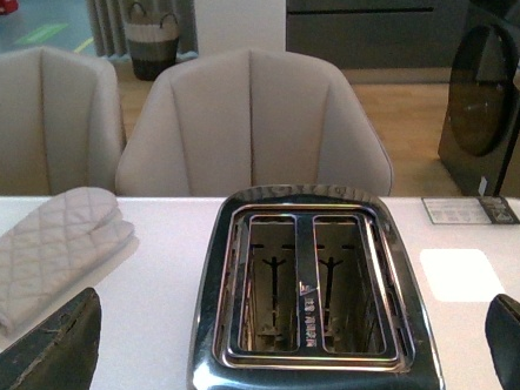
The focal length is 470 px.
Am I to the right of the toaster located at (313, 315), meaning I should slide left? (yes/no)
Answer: No.
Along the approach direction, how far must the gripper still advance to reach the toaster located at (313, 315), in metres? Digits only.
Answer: 0.153
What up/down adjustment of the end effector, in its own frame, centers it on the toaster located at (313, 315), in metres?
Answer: down: 0.148
